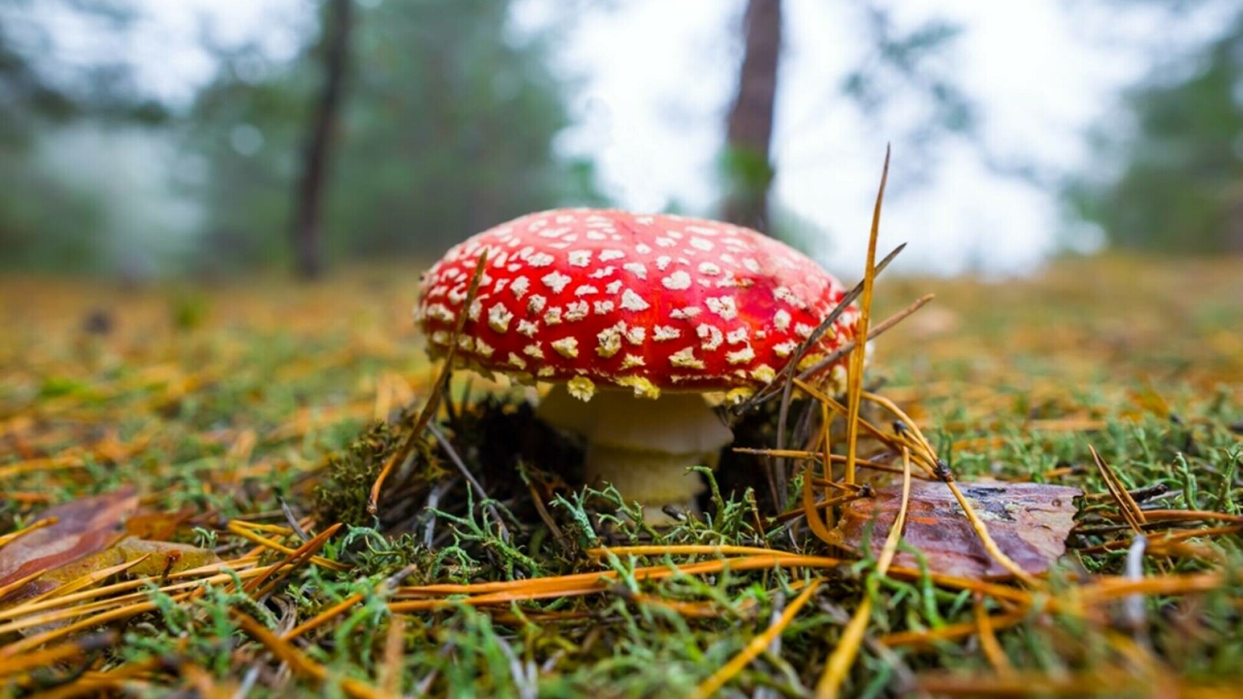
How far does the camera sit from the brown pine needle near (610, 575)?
approx. 12.0 centimetres
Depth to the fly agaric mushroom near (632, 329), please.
approx. 13.1 centimetres
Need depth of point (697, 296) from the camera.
approx. 13.4 centimetres
